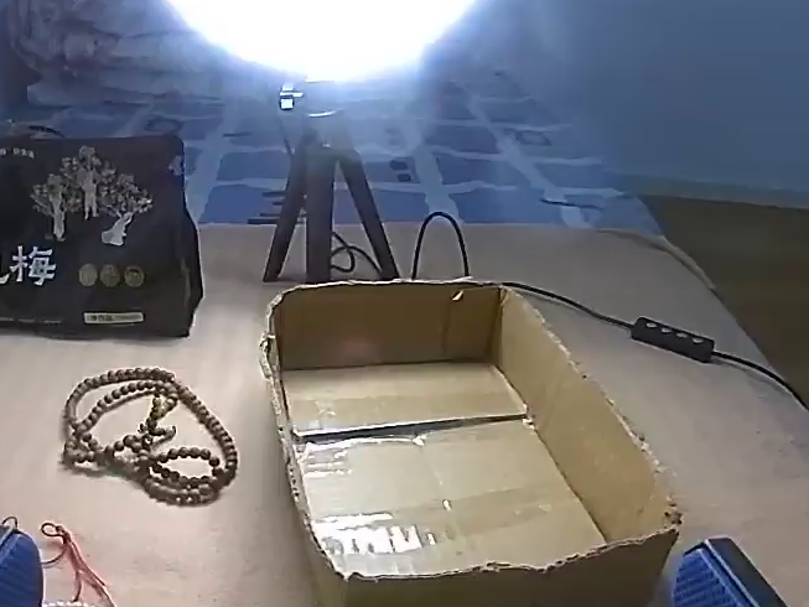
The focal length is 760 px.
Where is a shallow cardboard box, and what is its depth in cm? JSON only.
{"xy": [478, 497], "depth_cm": 42.4}
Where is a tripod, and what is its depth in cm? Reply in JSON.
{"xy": [320, 156], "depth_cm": 55.8}
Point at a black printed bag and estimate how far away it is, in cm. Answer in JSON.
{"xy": [51, 234], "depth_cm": 55.9}
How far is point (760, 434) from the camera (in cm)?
48.4
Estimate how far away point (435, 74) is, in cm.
160.3
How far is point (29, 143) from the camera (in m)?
0.537
